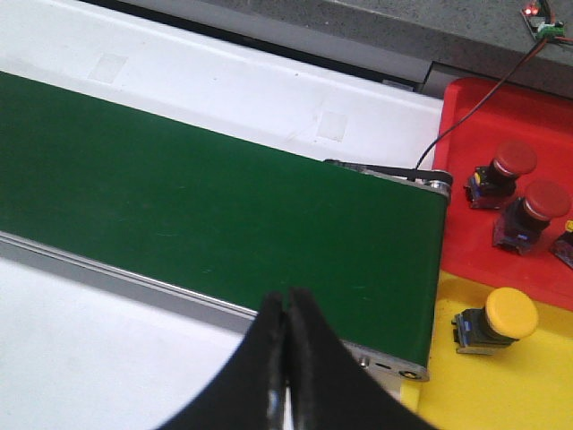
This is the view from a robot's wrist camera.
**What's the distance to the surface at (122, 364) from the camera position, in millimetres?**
That's 363 millimetres.

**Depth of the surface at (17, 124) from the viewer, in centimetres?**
Approximately 39.4 centimetres.

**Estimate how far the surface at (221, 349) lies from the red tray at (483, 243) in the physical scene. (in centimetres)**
approx 27.1 centimetres

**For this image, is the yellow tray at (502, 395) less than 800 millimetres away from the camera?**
yes

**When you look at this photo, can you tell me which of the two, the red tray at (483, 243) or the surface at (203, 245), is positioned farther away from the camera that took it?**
The red tray at (483, 243) sits farther back.

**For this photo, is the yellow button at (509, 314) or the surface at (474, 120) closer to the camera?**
The closer one is the yellow button at (509, 314).

